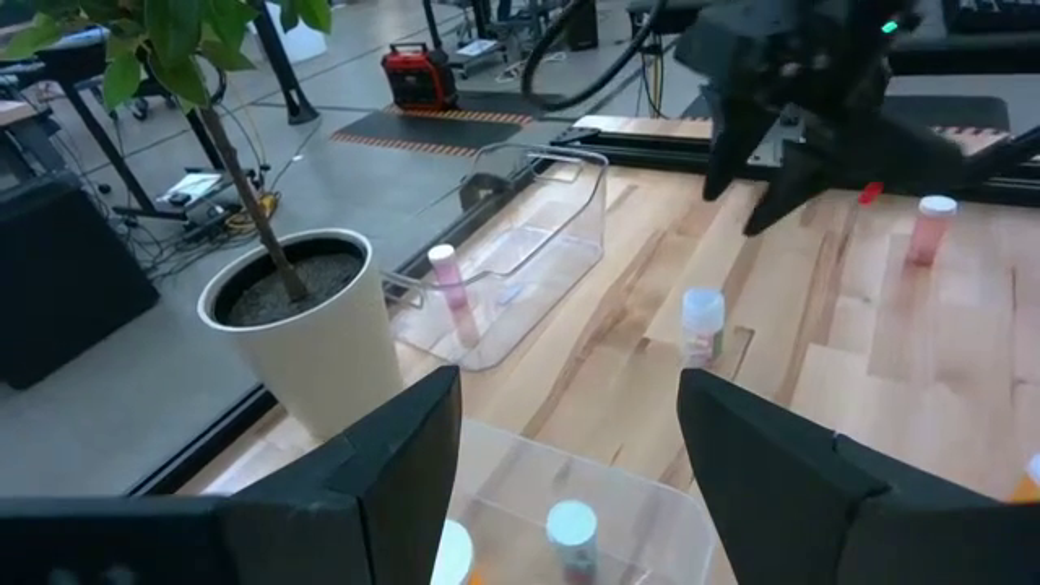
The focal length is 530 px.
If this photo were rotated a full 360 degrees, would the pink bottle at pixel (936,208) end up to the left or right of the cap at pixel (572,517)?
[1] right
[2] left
1

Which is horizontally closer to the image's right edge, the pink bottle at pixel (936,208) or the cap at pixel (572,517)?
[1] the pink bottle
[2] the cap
1

